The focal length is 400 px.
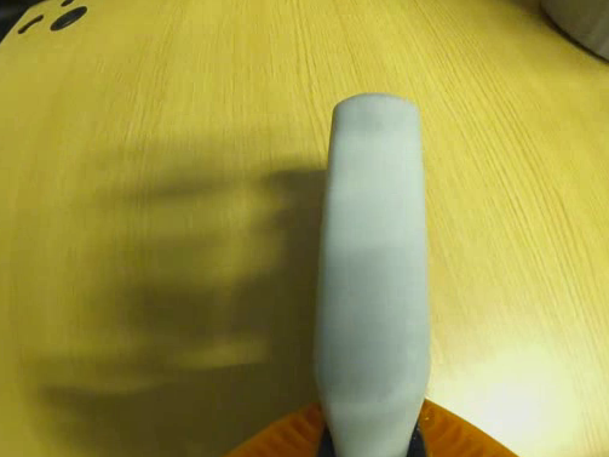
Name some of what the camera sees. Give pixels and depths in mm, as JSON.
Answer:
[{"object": "small broom", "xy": [372, 268], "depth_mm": 107}, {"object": "yellow wooden desktop", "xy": [173, 182], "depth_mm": 241}]

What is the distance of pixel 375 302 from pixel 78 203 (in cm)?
23.1

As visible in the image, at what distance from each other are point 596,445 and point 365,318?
20.3 centimetres

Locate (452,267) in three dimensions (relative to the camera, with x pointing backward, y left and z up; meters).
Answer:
(-0.205, -0.082, -0.025)

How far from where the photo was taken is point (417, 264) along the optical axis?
10.8 cm

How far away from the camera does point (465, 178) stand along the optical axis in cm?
22.7

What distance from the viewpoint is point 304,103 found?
259mm

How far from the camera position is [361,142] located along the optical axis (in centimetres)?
12.6

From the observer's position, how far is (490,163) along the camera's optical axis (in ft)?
0.752

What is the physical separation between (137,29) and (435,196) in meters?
0.337

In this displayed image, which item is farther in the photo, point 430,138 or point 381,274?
point 430,138

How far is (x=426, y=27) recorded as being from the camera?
0.287m

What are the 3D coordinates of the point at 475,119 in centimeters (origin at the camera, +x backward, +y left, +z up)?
(-24.4, -11.8, 8.8)

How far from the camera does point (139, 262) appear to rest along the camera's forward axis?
220 millimetres

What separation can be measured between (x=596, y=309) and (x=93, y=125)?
387 mm

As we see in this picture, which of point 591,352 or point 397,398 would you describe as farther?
point 591,352

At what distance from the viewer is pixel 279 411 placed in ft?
0.590

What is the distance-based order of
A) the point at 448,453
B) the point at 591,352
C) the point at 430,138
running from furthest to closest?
the point at 430,138
the point at 591,352
the point at 448,453
